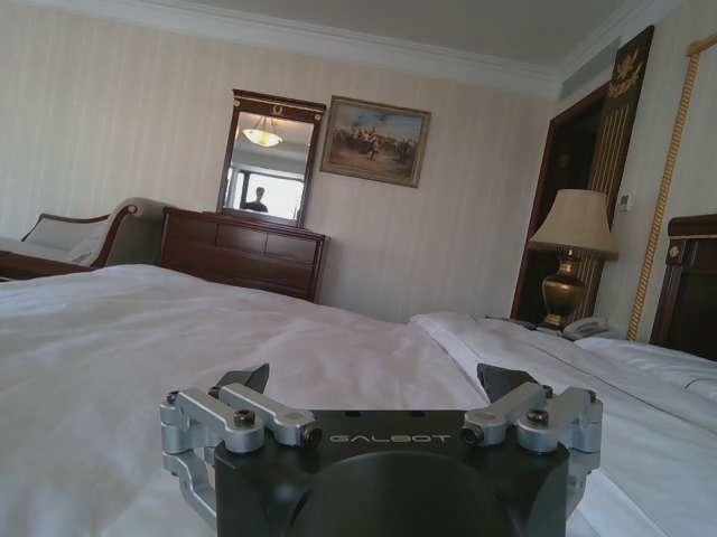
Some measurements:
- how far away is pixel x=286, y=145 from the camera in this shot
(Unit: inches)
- 137.0in.
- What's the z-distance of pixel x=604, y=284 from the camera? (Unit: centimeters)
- 229.9cm.
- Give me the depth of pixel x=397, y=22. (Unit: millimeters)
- 3167mm.
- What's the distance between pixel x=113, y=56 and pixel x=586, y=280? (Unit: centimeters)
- 383.5cm.
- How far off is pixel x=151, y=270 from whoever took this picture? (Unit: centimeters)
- 148.9cm.
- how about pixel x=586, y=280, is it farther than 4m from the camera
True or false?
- False.
